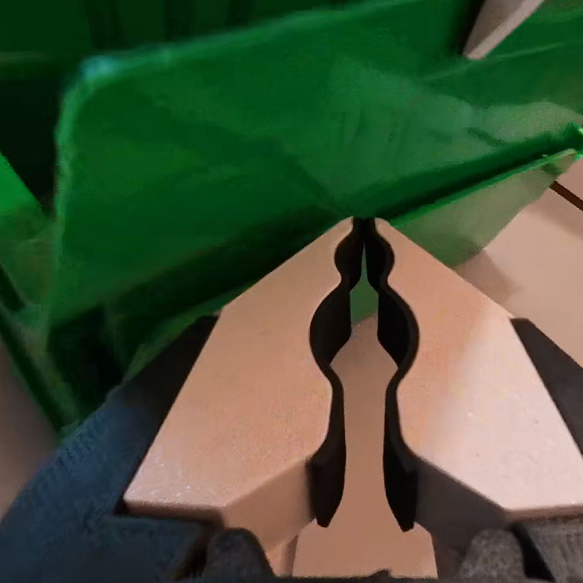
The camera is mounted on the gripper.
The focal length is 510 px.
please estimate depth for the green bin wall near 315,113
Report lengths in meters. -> 0.109
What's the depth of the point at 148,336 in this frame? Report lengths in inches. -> 5.5
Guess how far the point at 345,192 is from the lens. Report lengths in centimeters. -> 14.5
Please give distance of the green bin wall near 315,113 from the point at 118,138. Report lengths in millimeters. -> 44
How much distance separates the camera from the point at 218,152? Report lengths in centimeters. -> 9.9
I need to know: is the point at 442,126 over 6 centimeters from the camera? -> yes
